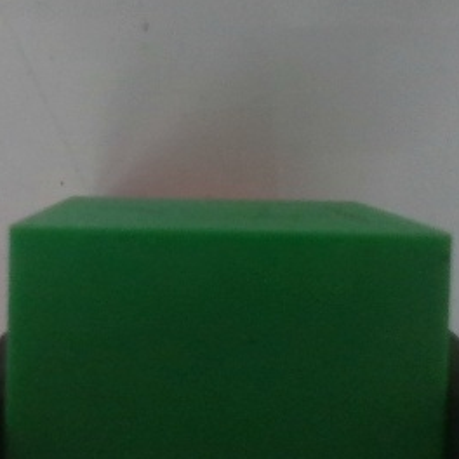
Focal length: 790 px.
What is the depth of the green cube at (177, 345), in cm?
10.1
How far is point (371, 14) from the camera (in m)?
0.200
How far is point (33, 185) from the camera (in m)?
0.196
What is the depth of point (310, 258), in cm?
9.4
